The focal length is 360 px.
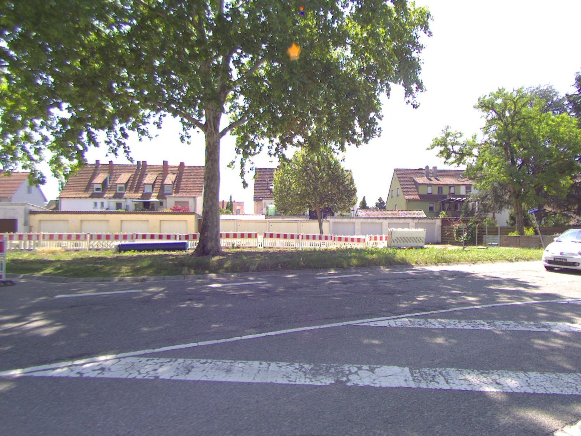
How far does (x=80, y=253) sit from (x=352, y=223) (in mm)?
26437

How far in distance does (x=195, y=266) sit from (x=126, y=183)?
5012 cm

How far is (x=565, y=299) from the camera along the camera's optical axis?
22.5ft

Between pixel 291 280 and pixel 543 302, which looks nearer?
pixel 543 302

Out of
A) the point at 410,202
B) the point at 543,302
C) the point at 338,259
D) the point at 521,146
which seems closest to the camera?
the point at 543,302

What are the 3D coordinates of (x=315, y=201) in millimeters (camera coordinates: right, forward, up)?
(1916, 27270, 1249)

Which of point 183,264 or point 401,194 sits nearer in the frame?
point 183,264

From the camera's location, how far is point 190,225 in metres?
32.5

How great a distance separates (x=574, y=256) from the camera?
1135 centimetres

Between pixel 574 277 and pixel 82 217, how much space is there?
34409 mm

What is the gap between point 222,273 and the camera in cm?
1034

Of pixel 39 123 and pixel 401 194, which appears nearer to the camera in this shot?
pixel 39 123

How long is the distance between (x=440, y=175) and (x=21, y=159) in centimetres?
5817

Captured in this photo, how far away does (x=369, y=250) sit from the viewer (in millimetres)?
15269

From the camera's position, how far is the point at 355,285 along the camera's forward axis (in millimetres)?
8356

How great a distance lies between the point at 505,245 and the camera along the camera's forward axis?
55.2 ft

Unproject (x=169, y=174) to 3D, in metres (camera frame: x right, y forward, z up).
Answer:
(-18.65, 57.01, 6.52)

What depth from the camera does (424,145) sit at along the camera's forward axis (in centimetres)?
3457

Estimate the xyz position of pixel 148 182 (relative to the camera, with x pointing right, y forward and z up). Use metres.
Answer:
(-21.21, 55.27, 5.09)

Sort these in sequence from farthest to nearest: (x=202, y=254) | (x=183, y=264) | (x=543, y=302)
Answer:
(x=202, y=254), (x=183, y=264), (x=543, y=302)

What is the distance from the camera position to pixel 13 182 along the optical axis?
55.8 m

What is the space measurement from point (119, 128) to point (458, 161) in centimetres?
3251

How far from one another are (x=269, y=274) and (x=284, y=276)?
62 cm
